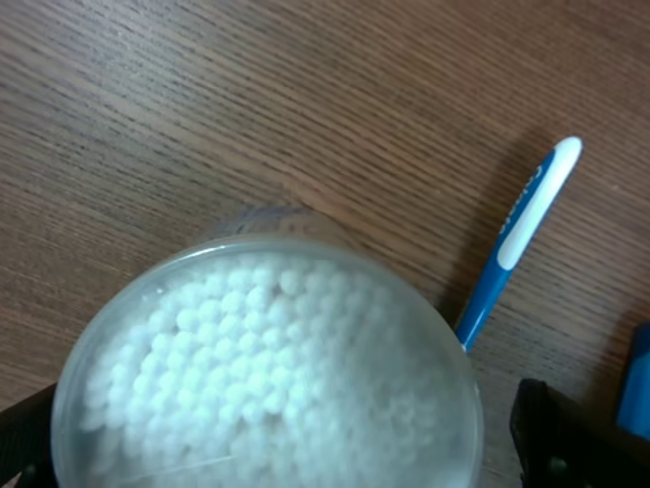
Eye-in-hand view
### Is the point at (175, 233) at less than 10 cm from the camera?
no

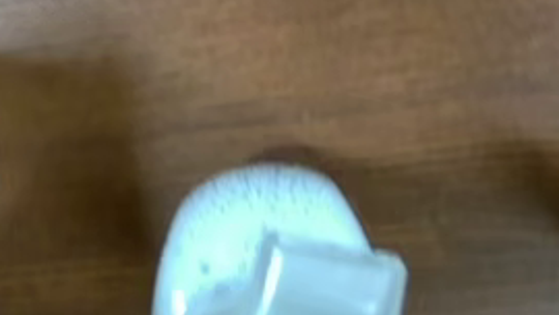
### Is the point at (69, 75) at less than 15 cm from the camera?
no

